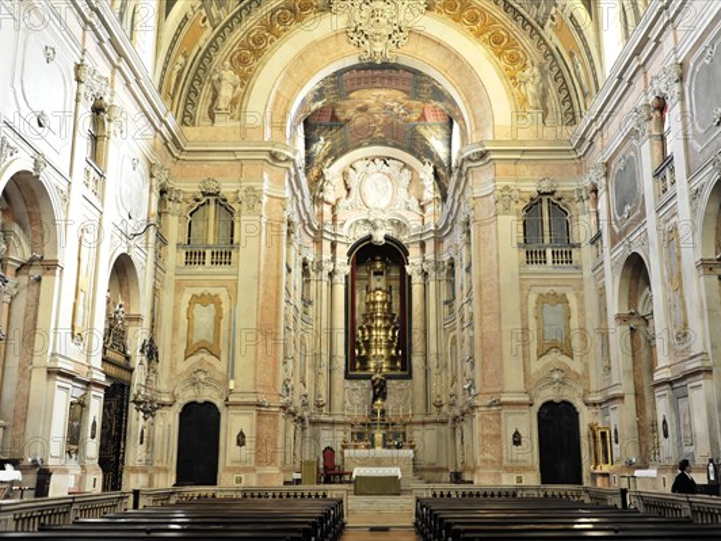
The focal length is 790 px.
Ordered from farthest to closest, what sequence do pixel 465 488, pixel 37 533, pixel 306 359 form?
pixel 306 359
pixel 465 488
pixel 37 533

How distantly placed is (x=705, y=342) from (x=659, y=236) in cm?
301

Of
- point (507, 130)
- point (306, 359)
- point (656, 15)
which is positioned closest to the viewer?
point (656, 15)

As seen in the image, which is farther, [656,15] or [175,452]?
[175,452]

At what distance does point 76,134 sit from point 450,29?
12.0 m

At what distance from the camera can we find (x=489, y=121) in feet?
72.5

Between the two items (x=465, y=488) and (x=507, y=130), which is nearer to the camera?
(x=465, y=488)

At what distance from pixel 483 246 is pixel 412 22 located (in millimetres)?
6806

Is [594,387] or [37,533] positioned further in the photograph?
[594,387]

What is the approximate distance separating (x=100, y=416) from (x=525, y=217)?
12143mm

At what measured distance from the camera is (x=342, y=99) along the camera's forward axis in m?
26.8

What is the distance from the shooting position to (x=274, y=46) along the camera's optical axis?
22.4 m

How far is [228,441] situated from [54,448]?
23.0 feet

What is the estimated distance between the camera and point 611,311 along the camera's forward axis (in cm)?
1852

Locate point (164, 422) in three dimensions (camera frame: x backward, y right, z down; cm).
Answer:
(-1962, -484, 375)

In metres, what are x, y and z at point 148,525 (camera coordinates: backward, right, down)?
(-7.43, -1.98, 2.38)

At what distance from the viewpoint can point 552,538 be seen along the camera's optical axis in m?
6.04

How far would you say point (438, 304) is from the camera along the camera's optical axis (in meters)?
30.4

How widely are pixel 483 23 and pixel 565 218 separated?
6.06 meters

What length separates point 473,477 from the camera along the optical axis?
823 inches

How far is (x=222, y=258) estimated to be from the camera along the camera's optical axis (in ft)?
69.5

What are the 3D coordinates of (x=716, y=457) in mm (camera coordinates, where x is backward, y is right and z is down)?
(-12748, 5775, 3036)

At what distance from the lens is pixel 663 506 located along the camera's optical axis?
1141 cm
